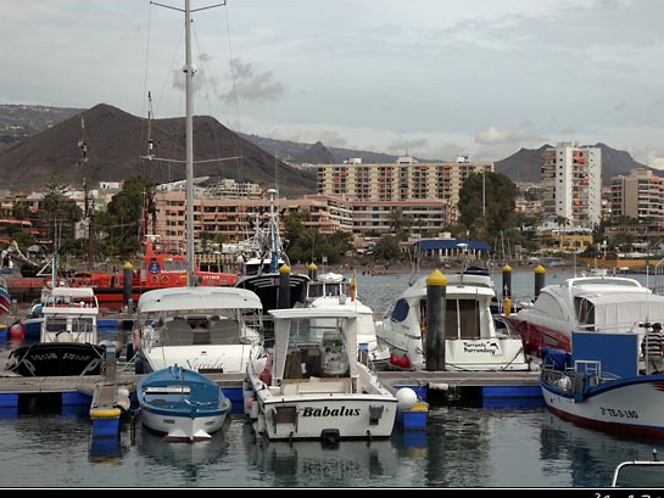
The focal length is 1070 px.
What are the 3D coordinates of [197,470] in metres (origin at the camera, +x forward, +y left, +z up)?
(20.54, 2.56, -4.24)

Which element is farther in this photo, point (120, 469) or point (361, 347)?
point (361, 347)

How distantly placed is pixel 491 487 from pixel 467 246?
2812cm

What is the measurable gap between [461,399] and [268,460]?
7956mm

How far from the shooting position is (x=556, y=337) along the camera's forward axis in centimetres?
3427

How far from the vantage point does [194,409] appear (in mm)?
22791

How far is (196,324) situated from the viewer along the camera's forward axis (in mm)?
30228

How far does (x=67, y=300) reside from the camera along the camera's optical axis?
39800mm

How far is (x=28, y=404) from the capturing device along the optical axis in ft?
87.5

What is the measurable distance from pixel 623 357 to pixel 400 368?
858cm

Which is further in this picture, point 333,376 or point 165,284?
point 165,284

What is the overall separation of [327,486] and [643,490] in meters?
5.67

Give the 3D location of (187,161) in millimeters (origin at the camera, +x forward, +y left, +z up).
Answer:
(35821, 4840, 2929)

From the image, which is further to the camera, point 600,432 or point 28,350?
point 28,350

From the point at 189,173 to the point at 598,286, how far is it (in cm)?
1391

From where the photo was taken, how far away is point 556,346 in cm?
3433

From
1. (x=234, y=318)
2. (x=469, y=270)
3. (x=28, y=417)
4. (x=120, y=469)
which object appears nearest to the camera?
(x=120, y=469)

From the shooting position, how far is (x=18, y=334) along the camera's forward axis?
47.4 m

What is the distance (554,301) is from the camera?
3461 centimetres

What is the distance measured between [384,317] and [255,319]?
9.11 m

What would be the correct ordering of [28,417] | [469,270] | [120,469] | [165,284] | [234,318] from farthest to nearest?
[165,284] > [469,270] > [234,318] > [28,417] > [120,469]

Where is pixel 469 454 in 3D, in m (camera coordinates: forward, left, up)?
(22.18, -2.86, -4.28)

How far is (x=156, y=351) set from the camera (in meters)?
28.2
